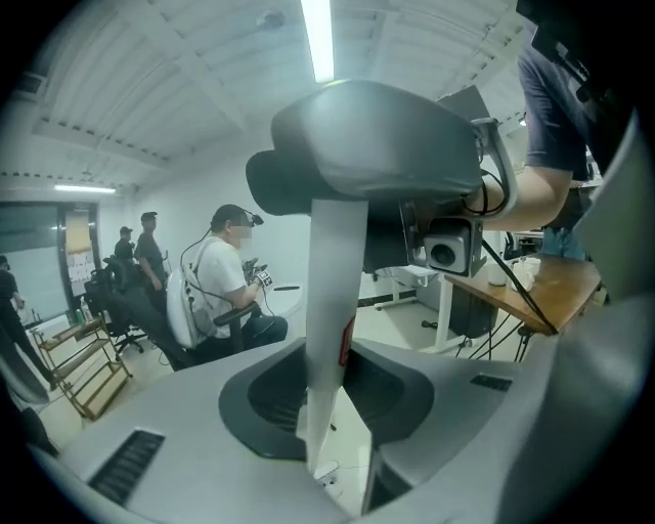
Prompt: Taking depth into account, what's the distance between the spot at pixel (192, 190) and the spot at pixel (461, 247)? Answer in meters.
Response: 3.08 meters

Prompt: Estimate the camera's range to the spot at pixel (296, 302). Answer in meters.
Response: Looks like 1.37 meters.

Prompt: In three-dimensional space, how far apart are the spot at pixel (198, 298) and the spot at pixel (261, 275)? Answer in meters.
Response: roughly 0.41 meters

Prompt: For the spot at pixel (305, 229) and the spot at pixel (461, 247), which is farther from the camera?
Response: The spot at pixel (305, 229) is deeper.

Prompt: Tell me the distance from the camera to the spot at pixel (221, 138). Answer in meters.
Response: 1.85 meters from the camera.

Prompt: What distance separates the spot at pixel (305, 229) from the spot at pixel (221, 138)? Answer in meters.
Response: Somewhere around 2.09 meters.

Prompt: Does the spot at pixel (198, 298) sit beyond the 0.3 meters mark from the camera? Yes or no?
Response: yes

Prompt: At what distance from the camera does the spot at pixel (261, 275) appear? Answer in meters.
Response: 0.97 meters.

